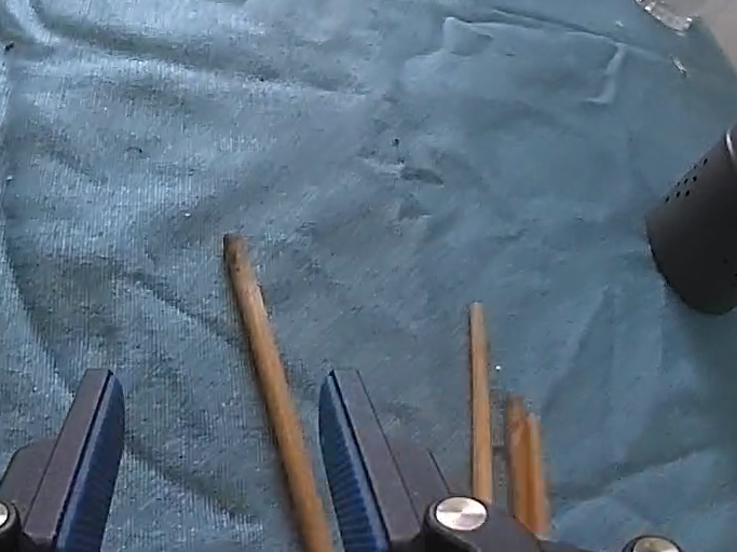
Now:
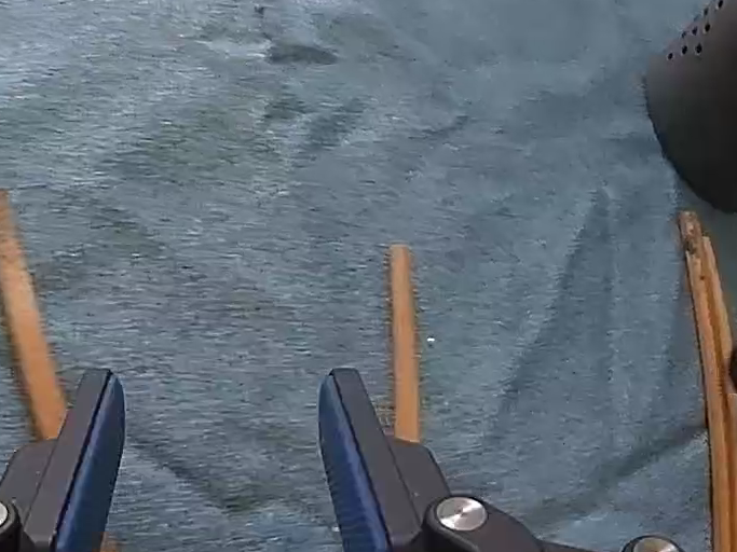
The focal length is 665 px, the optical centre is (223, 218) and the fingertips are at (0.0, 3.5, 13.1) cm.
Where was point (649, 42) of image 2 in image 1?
[652, 190]
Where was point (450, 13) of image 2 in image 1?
[516, 159]
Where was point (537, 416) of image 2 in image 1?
[561, 428]
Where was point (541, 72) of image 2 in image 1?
[575, 206]
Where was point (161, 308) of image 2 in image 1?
[336, 325]
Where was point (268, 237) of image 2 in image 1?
[401, 290]
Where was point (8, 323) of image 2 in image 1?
[242, 321]
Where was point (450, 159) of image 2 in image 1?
[512, 256]
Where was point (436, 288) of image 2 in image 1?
[500, 336]
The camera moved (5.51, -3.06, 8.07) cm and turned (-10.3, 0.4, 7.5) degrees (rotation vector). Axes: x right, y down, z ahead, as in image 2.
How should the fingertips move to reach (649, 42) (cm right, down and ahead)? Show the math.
Same point in image 1: (652, 190)
Lens distortion: too large to triangulate
Depth: about 23.5 cm
Right of the camera: about 18.3 cm
Down from the camera: about -7.6 cm
Offset = (right, down, depth) - fingertips = (18.3, -7.6, 23.5) - (0.0, 3.5, 13.1) = (18.3, -11.1, 10.4) cm
If I closed now, would that point be between the fingertips? no
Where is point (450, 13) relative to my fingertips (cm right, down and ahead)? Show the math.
Same point in image 1: (516, 159)
Lens distortion: too large to triangulate
Depth: about 21.4 cm
Right of the camera: about 7.9 cm
Down from the camera: about -7.2 cm
Offset = (right, down, depth) - fingertips = (7.9, -7.2, 21.4) - (0.0, 3.5, 13.1) = (7.9, -10.7, 8.3) cm
If I closed now, would that point be between the fingertips? no
